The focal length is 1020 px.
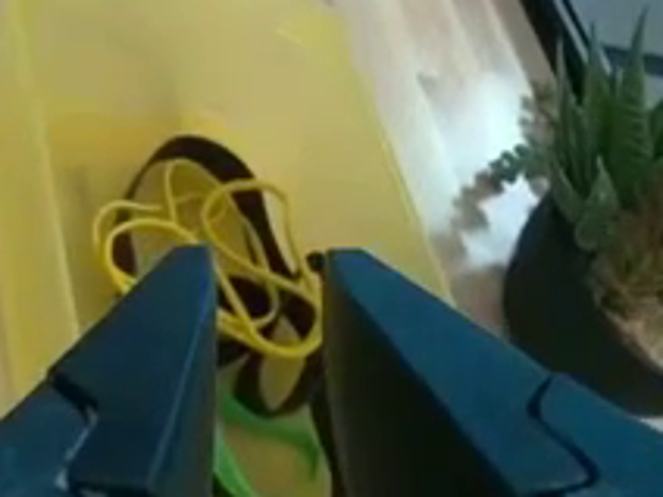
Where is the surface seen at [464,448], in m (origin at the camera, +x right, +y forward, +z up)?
(0.009, 0.075, -0.014)

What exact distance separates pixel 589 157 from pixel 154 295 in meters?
0.309

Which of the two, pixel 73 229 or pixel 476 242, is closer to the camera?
pixel 73 229

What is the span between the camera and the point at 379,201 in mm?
346

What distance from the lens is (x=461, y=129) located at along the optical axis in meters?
0.481

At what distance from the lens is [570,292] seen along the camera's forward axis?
383mm

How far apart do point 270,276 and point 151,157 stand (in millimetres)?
60

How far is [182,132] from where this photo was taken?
1.265ft

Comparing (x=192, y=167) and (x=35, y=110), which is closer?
(x=35, y=110)

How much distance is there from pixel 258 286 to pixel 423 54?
200 millimetres

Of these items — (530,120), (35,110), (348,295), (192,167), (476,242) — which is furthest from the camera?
(530,120)

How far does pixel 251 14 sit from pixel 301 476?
0.159 meters

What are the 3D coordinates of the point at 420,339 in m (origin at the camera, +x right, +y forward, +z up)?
(0.007, 0.086, -0.007)

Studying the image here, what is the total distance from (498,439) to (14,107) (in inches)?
9.72

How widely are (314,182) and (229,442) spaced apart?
0.096 m

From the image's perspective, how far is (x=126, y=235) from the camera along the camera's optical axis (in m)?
0.331

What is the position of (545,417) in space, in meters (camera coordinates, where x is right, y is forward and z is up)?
(0.014, 0.075, -0.011)

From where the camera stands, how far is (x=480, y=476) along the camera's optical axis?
0.239ft

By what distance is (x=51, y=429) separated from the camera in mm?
65

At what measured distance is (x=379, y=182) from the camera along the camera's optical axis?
13.65 inches

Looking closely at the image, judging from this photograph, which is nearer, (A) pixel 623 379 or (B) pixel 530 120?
(A) pixel 623 379

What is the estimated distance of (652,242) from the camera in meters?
0.359

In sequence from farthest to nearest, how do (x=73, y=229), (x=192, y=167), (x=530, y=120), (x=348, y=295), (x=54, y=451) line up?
1. (x=530, y=120)
2. (x=192, y=167)
3. (x=73, y=229)
4. (x=348, y=295)
5. (x=54, y=451)
